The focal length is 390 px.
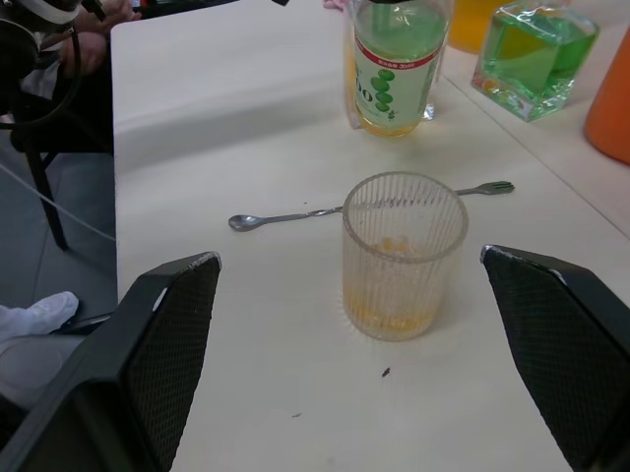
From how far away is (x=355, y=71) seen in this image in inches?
14.66

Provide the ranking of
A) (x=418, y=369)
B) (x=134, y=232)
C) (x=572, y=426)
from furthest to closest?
(x=134, y=232), (x=418, y=369), (x=572, y=426)

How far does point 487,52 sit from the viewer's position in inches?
16.61

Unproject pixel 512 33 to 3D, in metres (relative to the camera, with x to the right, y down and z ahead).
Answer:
(0.203, -0.205, 0.390)

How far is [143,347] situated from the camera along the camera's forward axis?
61 millimetres

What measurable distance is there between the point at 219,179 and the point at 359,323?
19.8 cm

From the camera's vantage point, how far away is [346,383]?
0.246 meters

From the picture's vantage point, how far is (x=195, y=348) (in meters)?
0.083

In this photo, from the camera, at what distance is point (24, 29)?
302mm

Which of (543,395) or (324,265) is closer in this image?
(543,395)

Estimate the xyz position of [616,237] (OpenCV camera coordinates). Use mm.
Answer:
(246, 3, 309)

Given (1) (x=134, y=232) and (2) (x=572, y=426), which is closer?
(2) (x=572, y=426)

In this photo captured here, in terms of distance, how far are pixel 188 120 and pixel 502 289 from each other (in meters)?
0.414

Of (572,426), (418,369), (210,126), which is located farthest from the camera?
(210,126)

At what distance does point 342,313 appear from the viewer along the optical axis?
27.9 cm

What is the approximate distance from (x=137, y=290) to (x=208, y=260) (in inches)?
0.95

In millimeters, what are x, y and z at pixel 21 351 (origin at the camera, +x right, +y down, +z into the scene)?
(-311, 125, 405)

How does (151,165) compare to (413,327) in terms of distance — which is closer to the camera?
(413,327)

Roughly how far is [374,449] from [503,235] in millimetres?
197

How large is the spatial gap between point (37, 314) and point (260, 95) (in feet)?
3.263

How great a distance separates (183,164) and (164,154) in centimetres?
2.9

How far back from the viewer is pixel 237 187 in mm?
363

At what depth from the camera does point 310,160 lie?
1.254 ft
